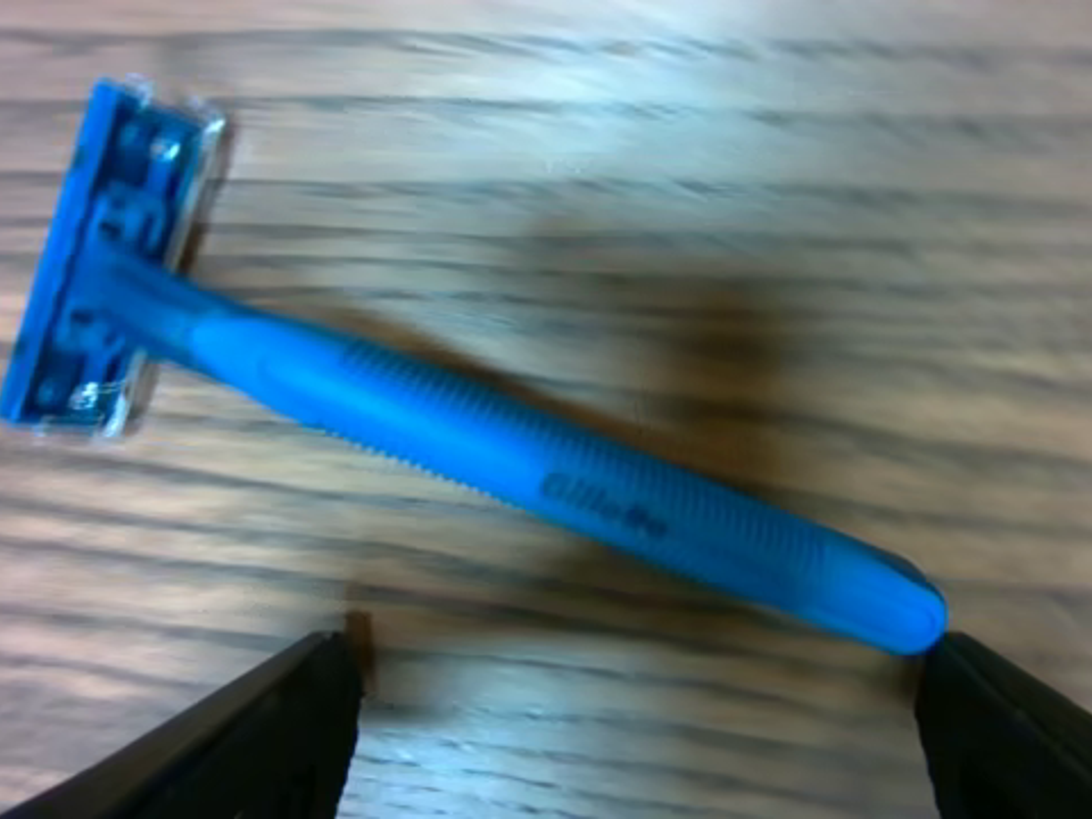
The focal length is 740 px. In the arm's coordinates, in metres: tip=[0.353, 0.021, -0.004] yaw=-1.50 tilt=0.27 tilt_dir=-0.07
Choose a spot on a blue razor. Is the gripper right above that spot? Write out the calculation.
Blue razor: pixel (117, 315)
Going straight down, the gripper lands at: (625, 655)
Offset right in the image ≈ -0.061 m
Offset up in the image ≈ 0.046 m
Image right, in the arm's axes = (cos(yaw), sin(yaw)) = (cos(-1.50), sin(-1.50)) = (0.071, -0.997)
Image up, in the arm's axes = (-sin(yaw), cos(yaw)) = (0.997, 0.071)
Move = offset right × image right + offset up × image up = -0.061 × (0.071, -0.997) + 0.046 × (0.997, 0.071) = (0.042, 0.064) m
Target = tip + move = (0.353, 0.021) + (0.042, 0.064) = (0.395, 0.085) m
Length of the move = √(0.042² + 0.064²) = 0.077 m
Lined up (within 0.02 m)? 0.077 ≥ 0.02, so no
